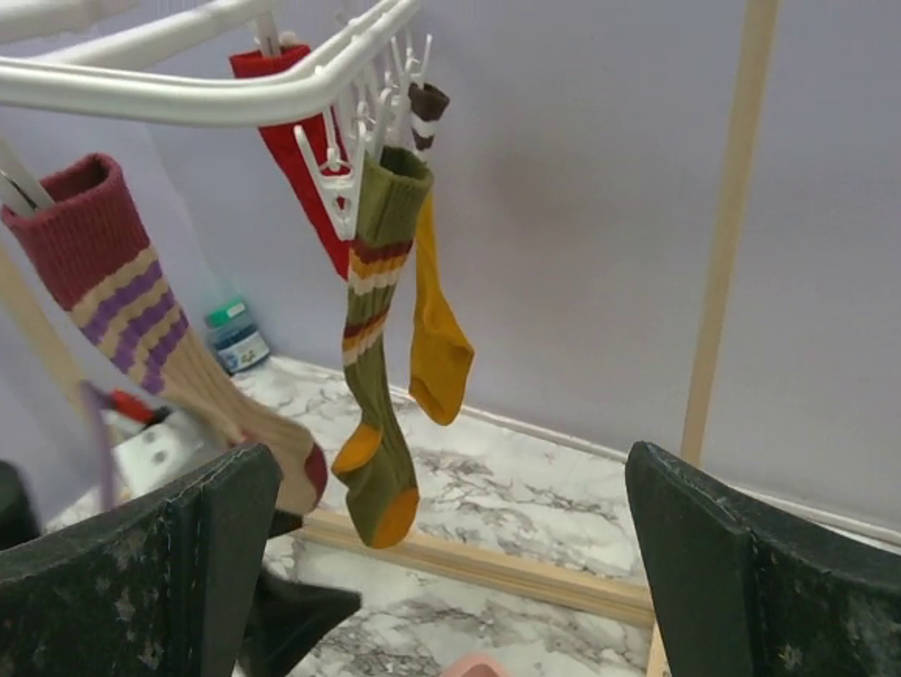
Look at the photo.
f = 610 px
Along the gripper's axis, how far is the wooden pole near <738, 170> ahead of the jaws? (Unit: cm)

15.8 centimetres.

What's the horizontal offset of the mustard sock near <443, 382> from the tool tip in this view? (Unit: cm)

Left 1.4 centimetres.

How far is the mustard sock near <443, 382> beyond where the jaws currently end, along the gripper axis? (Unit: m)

0.219 metres.

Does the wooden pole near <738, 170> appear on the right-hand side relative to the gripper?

Yes.

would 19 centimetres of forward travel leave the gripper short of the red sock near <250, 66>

Yes.

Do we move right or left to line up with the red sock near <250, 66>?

Left.

